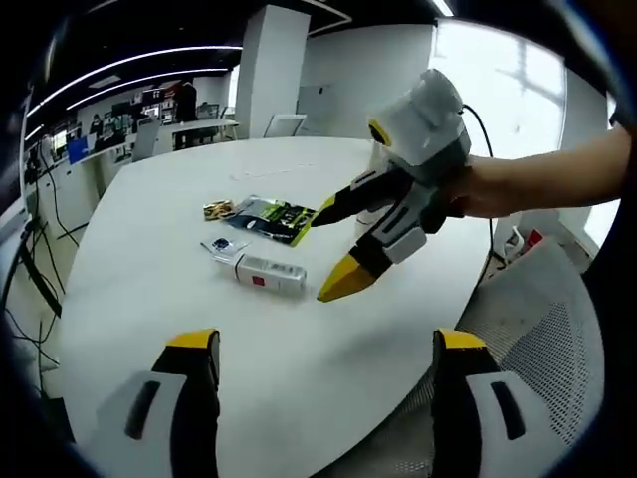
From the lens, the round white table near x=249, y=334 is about 20 centimetres away.
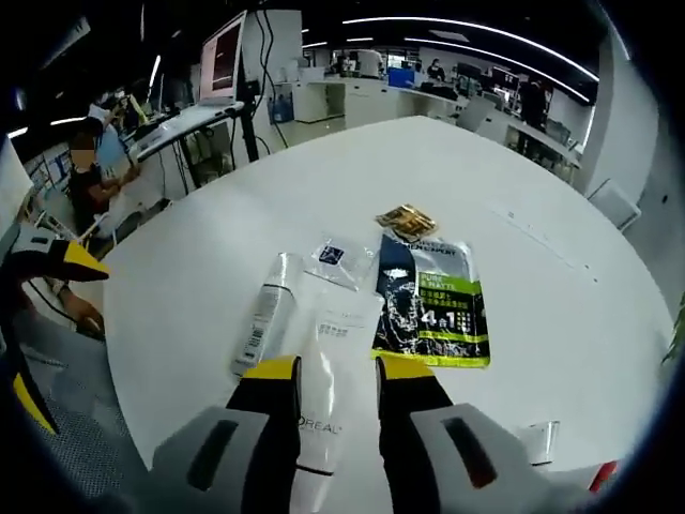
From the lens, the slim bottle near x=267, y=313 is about 17 centimetres away.
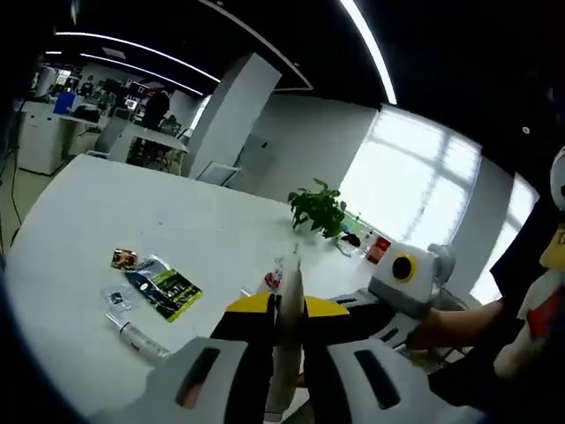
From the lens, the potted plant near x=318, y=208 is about 103 centimetres away.
